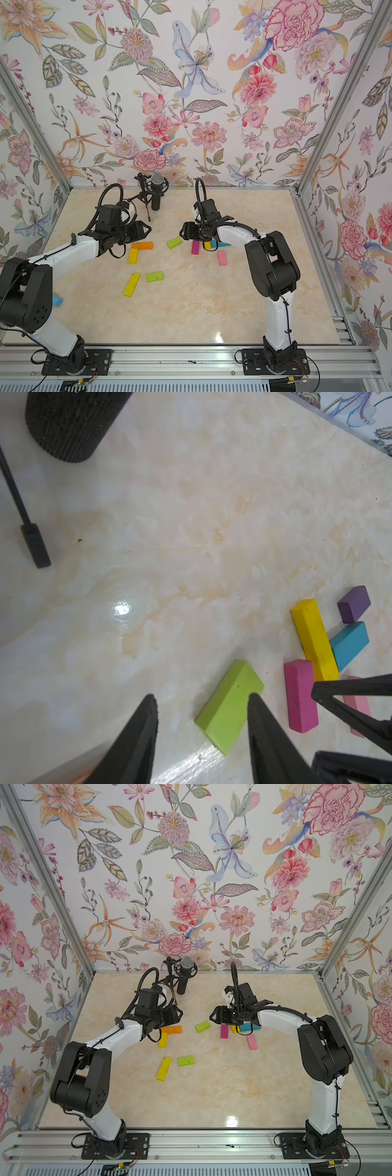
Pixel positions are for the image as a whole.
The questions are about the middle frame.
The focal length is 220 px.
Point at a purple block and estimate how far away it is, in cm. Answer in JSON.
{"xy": [353, 603], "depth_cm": 29.7}
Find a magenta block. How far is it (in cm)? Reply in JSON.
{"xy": [300, 693], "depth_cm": 21.6}
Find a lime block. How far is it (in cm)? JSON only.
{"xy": [227, 708], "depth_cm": 17.0}
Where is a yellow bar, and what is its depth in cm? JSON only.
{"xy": [313, 640], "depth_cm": 23.9}
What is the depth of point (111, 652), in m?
0.14
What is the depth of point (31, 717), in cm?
11.9
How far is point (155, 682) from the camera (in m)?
0.16
